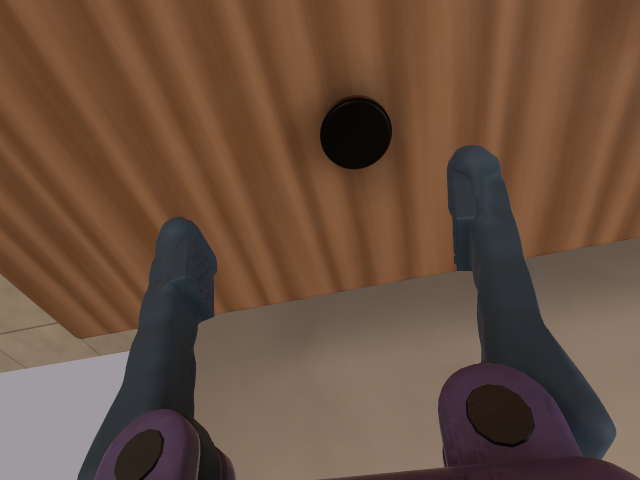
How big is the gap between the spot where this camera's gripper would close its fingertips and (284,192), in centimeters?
21.0

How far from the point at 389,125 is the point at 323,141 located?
0.055 metres

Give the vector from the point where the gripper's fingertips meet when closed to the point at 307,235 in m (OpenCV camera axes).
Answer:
(-0.014, 0.007, 0.237)

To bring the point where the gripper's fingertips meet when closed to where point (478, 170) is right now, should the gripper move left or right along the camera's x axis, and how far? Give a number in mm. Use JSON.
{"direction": "right", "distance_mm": 52}

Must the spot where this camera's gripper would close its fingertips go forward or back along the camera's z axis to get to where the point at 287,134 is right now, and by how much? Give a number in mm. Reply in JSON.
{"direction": "forward", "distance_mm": 166}

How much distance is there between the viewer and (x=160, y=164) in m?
0.320

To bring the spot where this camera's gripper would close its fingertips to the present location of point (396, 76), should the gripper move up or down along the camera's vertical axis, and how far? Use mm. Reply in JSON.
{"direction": "up", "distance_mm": 125}

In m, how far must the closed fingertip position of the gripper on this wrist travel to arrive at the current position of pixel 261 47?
0.194

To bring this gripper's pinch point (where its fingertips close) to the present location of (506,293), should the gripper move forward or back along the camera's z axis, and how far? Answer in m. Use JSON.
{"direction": "back", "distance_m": 0.065}

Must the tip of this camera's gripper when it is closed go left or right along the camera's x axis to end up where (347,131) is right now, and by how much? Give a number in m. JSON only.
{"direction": "right", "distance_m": 0.022}

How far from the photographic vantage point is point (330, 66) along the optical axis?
266 mm

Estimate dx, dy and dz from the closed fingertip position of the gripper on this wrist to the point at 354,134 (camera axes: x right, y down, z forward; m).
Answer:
(0.028, -0.074, 0.129)

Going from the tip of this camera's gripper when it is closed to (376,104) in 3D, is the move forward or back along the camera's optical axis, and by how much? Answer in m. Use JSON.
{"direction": "forward", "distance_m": 0.116}

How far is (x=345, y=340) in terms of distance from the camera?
1.064 m

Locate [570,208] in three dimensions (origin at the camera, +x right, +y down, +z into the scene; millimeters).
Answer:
(270, -34, 348)

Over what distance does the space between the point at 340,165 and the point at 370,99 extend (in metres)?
0.058

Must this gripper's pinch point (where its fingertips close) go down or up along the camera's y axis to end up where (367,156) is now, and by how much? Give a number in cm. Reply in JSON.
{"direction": "up", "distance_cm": 5.9}

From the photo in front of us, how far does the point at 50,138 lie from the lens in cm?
30.4

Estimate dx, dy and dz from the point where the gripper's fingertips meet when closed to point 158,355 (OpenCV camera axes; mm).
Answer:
(-42, 42, -52)

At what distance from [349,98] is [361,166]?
0.185 feet
